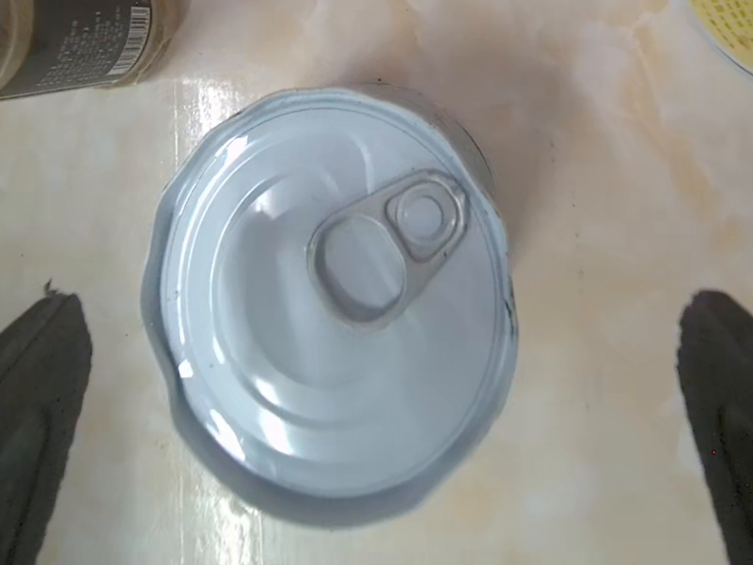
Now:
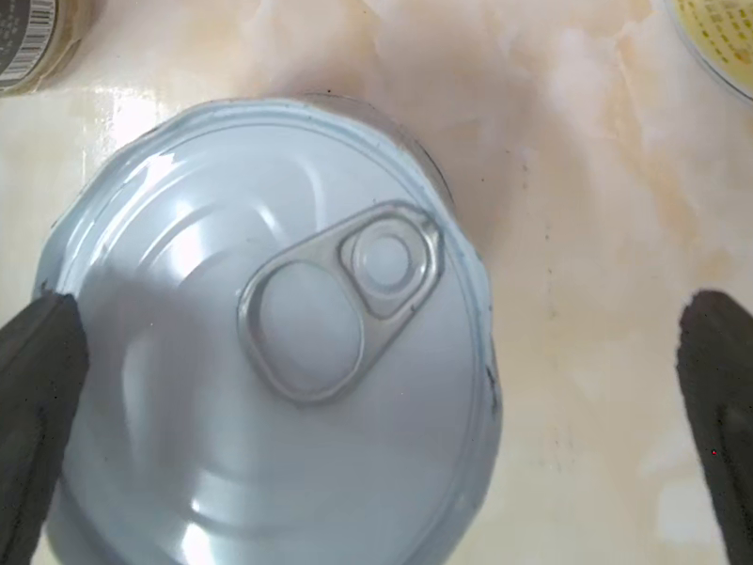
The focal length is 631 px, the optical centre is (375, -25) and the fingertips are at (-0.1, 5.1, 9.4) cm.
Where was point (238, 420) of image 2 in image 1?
[305, 337]
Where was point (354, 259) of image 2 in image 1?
[398, 215]
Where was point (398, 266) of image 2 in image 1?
[433, 220]
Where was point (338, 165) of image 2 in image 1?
[384, 141]
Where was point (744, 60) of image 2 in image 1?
[745, 46]
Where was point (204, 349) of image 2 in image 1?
[279, 282]
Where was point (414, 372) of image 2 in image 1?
[446, 304]
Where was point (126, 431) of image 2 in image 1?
[220, 343]
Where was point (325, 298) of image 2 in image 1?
[374, 245]
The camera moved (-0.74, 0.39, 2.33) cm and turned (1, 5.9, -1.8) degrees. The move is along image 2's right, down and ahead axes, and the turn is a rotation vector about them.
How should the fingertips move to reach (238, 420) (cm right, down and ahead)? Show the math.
In image 1: (305, 337)
Lens distortion: small
Without the rotation = (305, 337) rotated by (-1, -5.9, 1.8) degrees = (225, 355)
Disparity in y = 355 − 420 = -65 px
Pixels from centre = 355 − (-25) = 380 px
Depth = (focal length × move down − pixels from centre × move ahead) / disparity = (631 × 0.39 − 380 × 2.33) / (-65) = (246.09 − 885.4) / (-65) = -639.31 / (-65) = 9.8 cm
Right of the camera ≈ -2.1 cm
Down from the camera ≈ 6.5 cm
Offset = (right, down, depth) − fingertips = (-2.1, 6.5, 9.8) − (-0.1, 5.1, 9.4) = (-2.0, 1.4, 0.4) cm
Would the fingertips close on that exact spot? maybe
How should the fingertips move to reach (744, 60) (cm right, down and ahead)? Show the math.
In image 1: (745, 46)
Lens distortion: small
Without the rotation = (745, 46) rotated by (-1, -5.9, 1.8) degrees = (661, 63)
Disparity in x = 661 − 744 = -83 px
Pixels from centre = 661 − 375 = 286 px
Depth = (focal length × move right − pixels from centre × move ahead) / disparity = (631 × (-0.74) − 286 × 2.33) / (-83) = (-466.94 − 666.38) / (-83) = -1133.32 / (-83) = 13.7 cm
Right of the camera = (x − centre x) × depth / focal length = (744 − 375) × 13.7 / 631 = 8.0 cm
Down from the camera = (y − centre y) × depth / focal length = (60 − (-25)) × 13.7 / 631 = 1.8 cm
Offset = (right, down, depth) − fingertips = (8.0, 1.8, 13.7) − (-0.1, 5.1, 9.4) = (8.1, -3.3, 4.3) cm
Would the fingertips close on that exact spot? no
